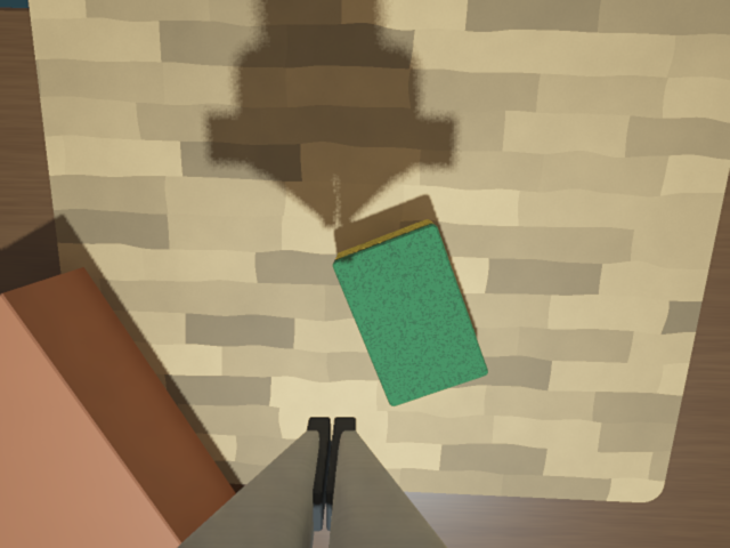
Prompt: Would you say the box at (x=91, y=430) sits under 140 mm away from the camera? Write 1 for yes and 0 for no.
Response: 0

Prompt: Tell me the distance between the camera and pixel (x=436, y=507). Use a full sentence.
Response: As far as I can tell, pixel (x=436, y=507) is 289 mm from the camera.

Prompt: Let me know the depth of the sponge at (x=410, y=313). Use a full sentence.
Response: The camera's distance to the sponge at (x=410, y=313) comes out to 232 mm.

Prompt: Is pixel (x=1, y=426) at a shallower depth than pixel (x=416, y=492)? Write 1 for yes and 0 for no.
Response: 1

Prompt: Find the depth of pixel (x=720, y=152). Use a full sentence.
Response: The camera sees pixel (x=720, y=152) at a depth of 236 mm.

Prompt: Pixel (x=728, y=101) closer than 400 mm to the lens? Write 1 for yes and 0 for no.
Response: 1

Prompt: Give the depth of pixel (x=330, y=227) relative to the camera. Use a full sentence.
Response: Measured from the camera, pixel (x=330, y=227) is 250 mm away.

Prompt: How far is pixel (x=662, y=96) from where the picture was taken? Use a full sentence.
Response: Pixel (x=662, y=96) appears at a camera distance of 231 mm.

